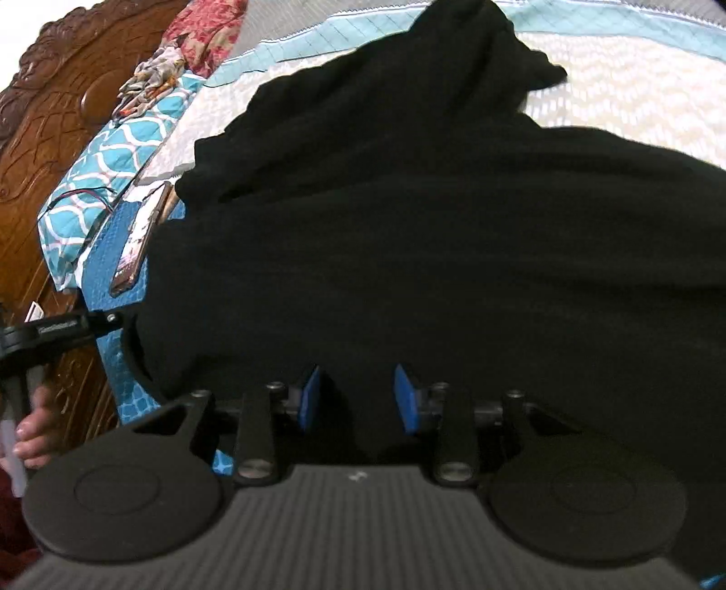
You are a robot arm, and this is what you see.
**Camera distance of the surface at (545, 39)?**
about 26.0 centimetres

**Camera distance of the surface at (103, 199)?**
about 51.9 centimetres

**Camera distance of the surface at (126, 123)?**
about 56.3 centimetres

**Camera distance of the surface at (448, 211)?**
about 17.5 centimetres

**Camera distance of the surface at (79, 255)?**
about 50.8 centimetres

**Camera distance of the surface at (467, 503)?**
about 4.6 centimetres

